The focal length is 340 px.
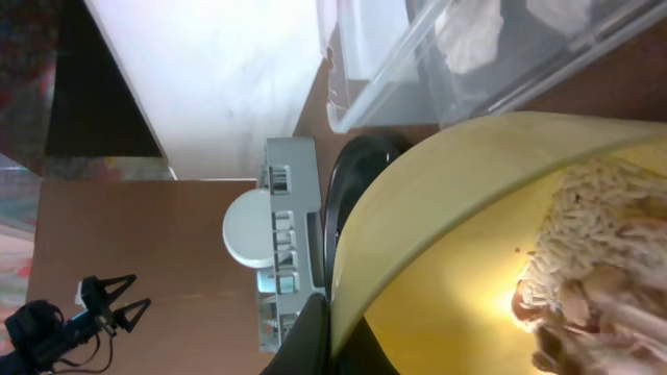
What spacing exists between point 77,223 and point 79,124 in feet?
1.091

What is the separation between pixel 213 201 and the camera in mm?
1255

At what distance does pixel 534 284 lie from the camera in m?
0.136

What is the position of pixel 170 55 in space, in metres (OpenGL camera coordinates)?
(-0.289, 0.237, -0.607)

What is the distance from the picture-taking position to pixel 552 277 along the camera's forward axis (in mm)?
131

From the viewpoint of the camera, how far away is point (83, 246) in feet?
3.676

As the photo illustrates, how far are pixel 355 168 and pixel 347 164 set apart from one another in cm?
1.7

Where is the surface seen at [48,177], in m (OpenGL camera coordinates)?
(-0.965, 0.031, -1.145)

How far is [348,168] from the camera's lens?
50.5cm

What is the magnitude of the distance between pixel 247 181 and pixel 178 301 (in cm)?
48.6

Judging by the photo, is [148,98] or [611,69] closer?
[611,69]

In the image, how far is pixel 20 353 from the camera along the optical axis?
2.081ft

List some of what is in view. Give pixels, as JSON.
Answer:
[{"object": "bowl", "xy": [584, 240]}]

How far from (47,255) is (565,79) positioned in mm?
1420

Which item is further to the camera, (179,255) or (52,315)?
(179,255)

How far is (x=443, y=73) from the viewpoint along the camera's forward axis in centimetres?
25.2

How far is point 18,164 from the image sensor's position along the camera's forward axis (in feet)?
3.639

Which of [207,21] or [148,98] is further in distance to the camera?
[148,98]
